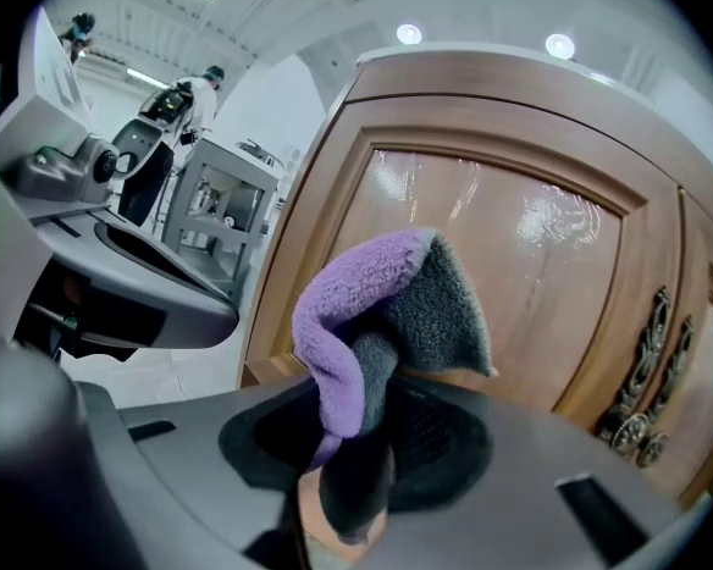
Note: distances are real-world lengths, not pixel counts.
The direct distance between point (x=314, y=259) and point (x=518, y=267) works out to 0.128 meters.
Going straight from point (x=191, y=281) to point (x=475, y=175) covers 0.177 meters.
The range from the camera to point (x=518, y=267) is 0.075 meters.
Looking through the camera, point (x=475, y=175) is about 0.086 meters away.
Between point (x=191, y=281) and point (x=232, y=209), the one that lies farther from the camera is point (x=232, y=209).
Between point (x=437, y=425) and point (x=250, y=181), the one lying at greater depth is point (x=250, y=181).
